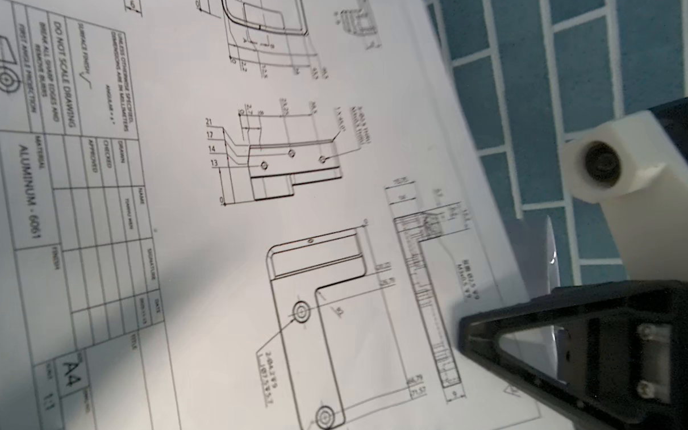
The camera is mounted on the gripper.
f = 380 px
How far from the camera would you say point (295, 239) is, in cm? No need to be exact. 16 centimeters.
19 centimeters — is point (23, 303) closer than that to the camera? Yes.
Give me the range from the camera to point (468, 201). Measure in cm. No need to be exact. 22 centimeters.
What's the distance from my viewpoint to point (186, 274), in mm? 118 millimeters.
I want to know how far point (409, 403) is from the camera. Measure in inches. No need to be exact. 7 inches.
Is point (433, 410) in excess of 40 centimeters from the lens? No.
